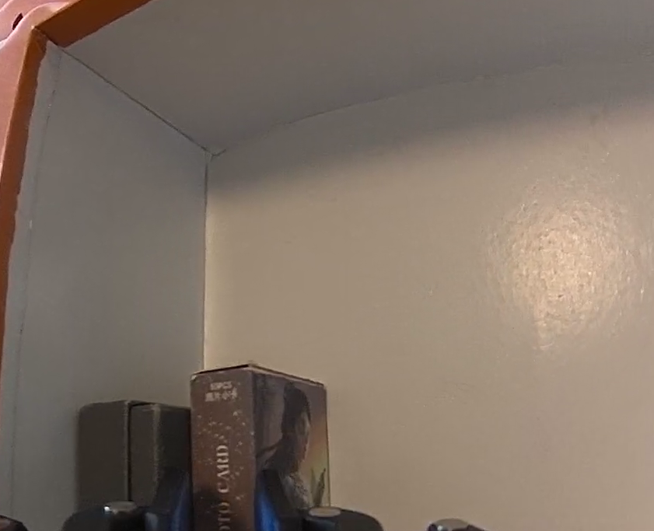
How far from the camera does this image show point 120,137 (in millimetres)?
216

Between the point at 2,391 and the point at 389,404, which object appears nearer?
the point at 2,391

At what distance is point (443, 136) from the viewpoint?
231 millimetres

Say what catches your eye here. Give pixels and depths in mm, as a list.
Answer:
- dark case (122, 445): 163 mm

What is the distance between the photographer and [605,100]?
0.207 m

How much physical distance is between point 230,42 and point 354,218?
8.4 centimetres

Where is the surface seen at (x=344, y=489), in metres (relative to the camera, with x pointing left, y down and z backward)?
(-0.008, 0.081, -0.202)

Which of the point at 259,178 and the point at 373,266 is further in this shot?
the point at 259,178

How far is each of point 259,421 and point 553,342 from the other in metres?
0.108

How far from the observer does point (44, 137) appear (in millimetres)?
178

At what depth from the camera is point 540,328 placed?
0.641 ft

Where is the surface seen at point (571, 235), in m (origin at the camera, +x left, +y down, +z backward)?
(-0.089, -0.013, -0.200)

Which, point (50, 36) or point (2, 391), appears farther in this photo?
point (50, 36)

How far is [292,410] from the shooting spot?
16.7 cm

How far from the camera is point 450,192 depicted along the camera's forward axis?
22.3 centimetres

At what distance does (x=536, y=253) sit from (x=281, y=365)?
0.353 ft

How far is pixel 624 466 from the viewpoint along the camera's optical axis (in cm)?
16.9

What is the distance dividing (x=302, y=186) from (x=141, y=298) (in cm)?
8.4
